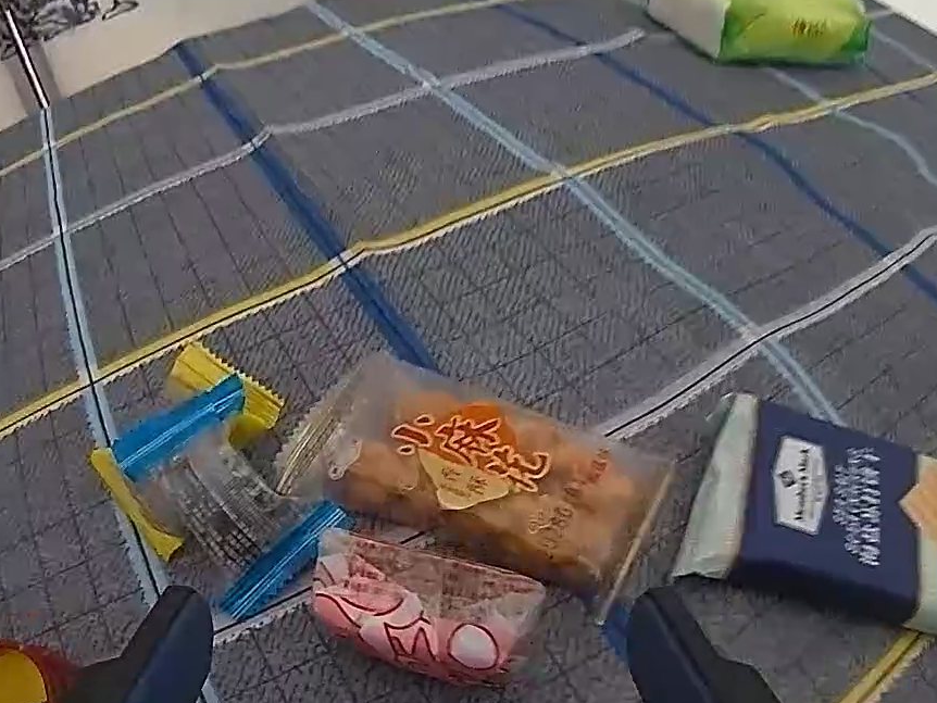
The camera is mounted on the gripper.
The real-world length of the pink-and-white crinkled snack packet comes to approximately 1.9 inches.
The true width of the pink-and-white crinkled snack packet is 1.0 inches.
